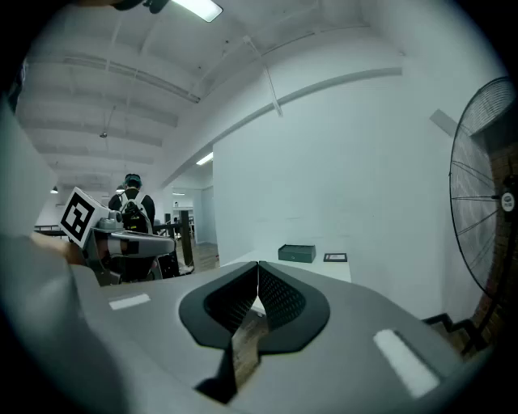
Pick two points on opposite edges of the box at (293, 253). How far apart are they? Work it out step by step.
Actual size ~ 25.0 cm
Edge pixels: (277, 253), (315, 254)
Size in pixels = sqrt((315 - 277)**2 + (254 - 253)**2) = 38 px
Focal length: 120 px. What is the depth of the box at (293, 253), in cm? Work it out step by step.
Distance from the camera = focal length * actual size / size in pixels = 120 * 25.0 / 38 = 78.9 cm
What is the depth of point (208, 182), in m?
4.569
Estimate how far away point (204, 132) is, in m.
1.597
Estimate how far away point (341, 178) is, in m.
0.714
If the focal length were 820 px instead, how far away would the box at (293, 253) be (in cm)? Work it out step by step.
Distance from the camera = focal length * actual size / size in pixels = 820 * 25.0 / 38 = 539.5 cm
